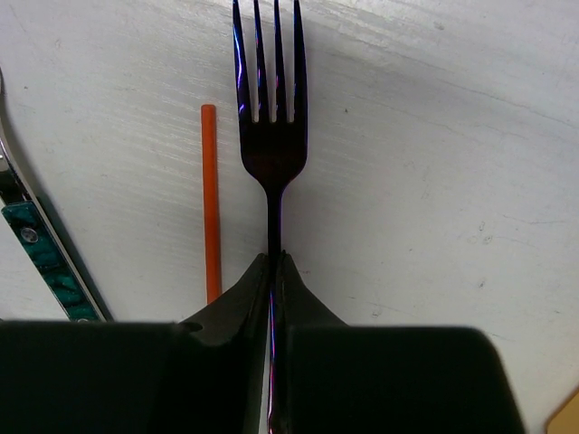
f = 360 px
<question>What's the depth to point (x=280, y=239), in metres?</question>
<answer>0.145</answer>
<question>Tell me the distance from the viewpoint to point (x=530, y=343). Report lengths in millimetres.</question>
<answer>171</answer>
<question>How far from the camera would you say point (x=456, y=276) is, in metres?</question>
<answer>0.153</answer>
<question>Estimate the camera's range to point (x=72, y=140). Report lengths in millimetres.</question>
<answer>127</answer>
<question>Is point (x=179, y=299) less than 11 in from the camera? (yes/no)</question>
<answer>yes</answer>
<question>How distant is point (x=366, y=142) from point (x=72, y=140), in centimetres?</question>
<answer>10.6</answer>
